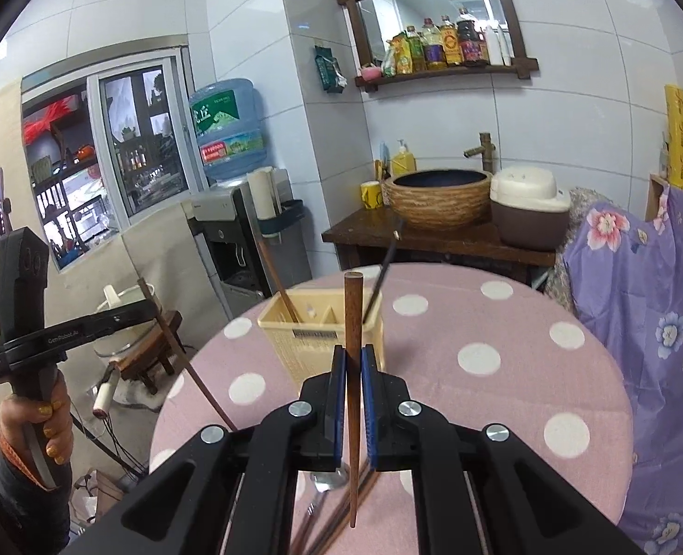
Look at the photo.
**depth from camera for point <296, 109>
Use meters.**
roughly 0.883 meters

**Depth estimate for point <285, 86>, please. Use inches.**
roughly 33.5 inches

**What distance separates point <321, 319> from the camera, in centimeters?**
roughly 37.8 centimeters

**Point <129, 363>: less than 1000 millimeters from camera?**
yes

